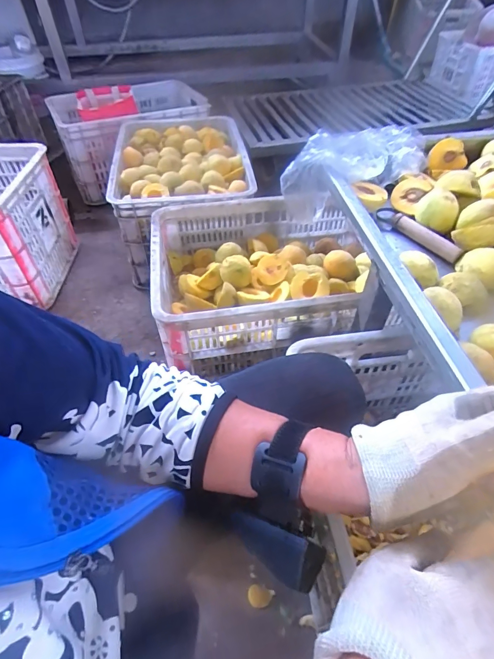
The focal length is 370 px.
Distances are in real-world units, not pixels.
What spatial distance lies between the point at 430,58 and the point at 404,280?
2.43 meters

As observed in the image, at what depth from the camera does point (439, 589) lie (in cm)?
18.9

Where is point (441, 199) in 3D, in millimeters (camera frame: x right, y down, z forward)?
(280, -188, 537)

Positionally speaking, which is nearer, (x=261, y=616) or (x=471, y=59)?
(x=261, y=616)

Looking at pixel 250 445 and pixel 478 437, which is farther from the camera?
pixel 250 445

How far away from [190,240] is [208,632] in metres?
0.79

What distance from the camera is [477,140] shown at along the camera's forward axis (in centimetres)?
68.3

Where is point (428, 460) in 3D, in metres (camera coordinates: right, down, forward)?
(0.103, 0.074, 0.212)

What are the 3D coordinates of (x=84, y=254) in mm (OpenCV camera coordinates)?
(-558, -256, 1278)

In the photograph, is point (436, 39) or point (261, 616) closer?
point (261, 616)

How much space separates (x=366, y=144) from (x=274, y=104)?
1.51 meters

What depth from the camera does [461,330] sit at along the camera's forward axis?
0.45 metres

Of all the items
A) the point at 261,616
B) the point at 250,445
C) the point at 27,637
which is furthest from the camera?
the point at 261,616

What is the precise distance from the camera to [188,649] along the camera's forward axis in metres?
0.56

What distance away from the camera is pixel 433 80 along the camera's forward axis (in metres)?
2.01

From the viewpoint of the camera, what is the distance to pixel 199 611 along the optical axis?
22.98 inches

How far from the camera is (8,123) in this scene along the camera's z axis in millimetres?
1690

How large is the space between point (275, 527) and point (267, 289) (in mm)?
575

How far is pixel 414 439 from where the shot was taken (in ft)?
0.72

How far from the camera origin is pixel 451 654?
6.88 inches

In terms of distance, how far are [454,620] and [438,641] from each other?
13 millimetres

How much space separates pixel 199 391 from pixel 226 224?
0.69 meters

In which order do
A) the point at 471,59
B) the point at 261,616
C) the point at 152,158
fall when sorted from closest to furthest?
1. the point at 261,616
2. the point at 152,158
3. the point at 471,59
